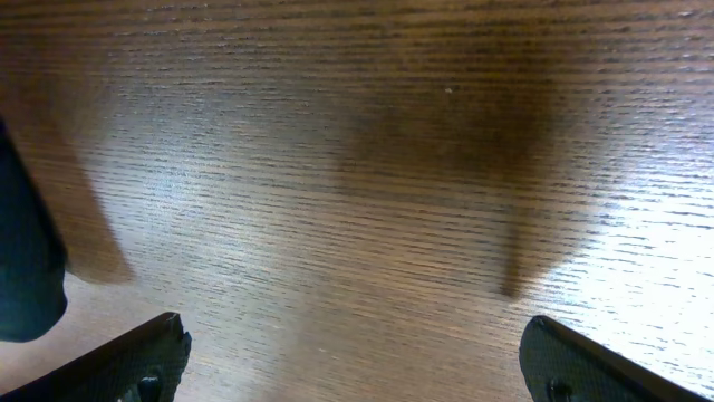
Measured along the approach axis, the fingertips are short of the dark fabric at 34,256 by 6 centimeters.
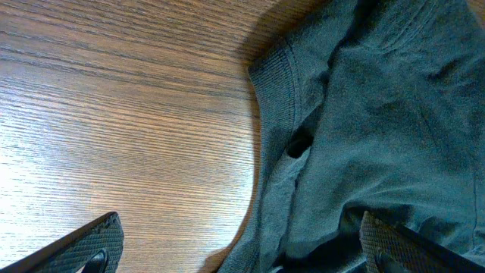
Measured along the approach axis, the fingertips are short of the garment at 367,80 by 8 centimeters.
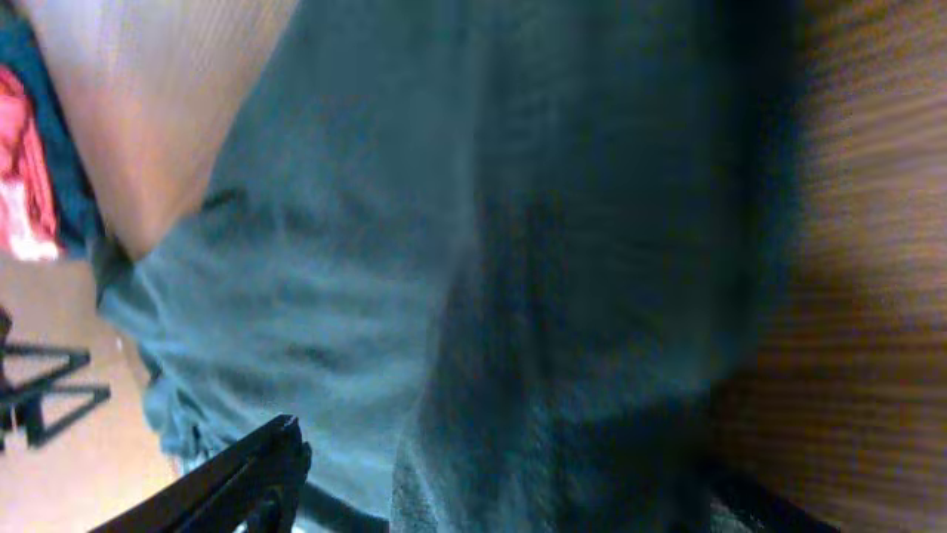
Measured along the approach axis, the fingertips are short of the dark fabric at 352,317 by 6 centimeters.
